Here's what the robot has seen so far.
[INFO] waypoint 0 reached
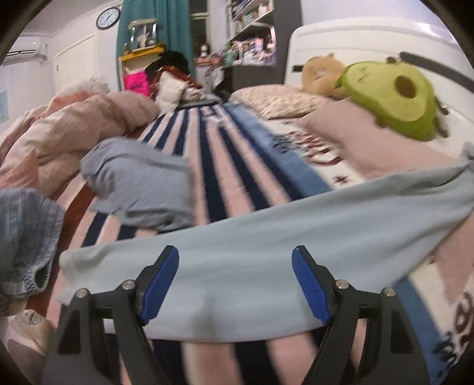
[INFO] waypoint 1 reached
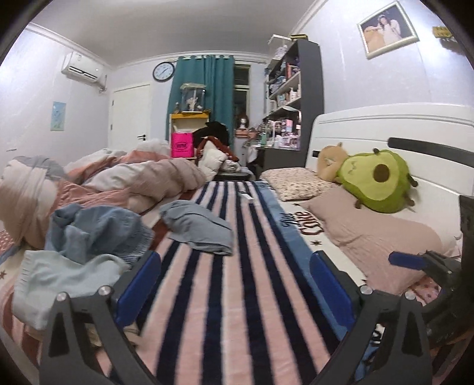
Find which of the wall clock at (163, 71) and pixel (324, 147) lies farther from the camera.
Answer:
the wall clock at (163, 71)
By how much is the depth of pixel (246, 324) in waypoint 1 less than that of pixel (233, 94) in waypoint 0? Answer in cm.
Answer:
81.8 centimeters
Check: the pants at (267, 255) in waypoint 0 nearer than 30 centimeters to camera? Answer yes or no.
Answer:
yes
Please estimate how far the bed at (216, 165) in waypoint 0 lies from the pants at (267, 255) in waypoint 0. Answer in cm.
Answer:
24.8 centimeters
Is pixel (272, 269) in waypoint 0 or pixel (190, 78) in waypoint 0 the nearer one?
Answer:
pixel (272, 269) in waypoint 0
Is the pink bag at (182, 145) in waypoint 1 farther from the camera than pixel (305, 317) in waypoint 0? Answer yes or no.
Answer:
yes
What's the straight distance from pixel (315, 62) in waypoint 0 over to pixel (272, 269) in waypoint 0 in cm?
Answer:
103.8 centimeters
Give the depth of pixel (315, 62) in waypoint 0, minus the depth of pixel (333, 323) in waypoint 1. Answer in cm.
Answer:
44.4 centimeters
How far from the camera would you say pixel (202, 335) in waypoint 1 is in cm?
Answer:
24.0 centimeters
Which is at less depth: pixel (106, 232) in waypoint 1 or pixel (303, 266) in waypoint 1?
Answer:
pixel (106, 232) in waypoint 1
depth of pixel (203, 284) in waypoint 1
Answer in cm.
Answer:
37.5 centimeters
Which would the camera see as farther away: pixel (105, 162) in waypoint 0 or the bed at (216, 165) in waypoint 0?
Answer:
the bed at (216, 165) in waypoint 0
